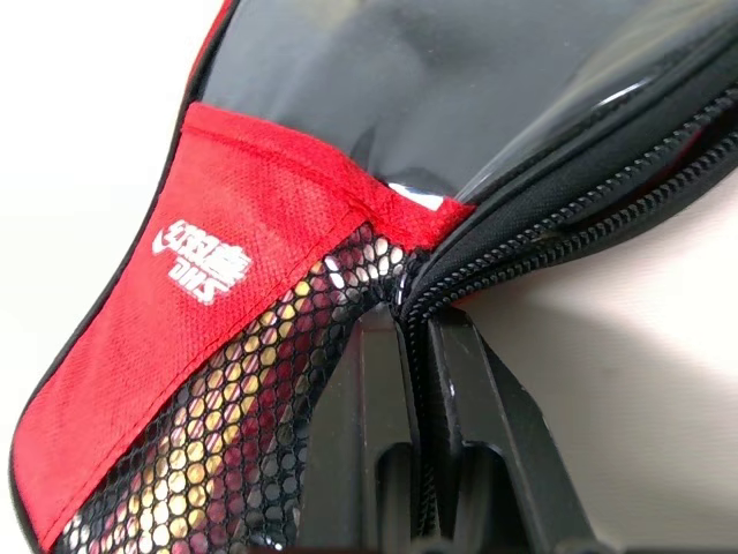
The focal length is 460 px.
more distant: the point at (627,126) or the point at (588,301):
The point at (588,301)
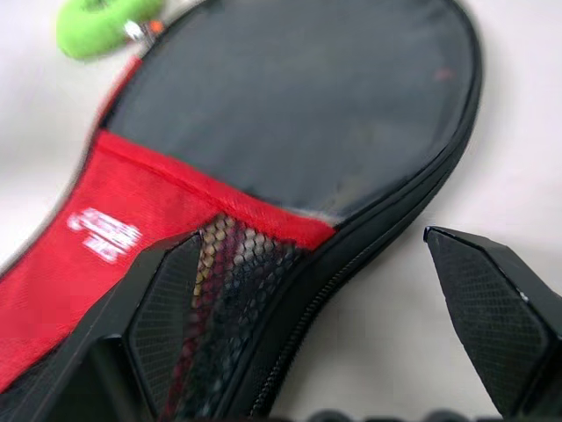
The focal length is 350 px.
more distant: the point at (156,207) or the point at (260,262):
The point at (156,207)
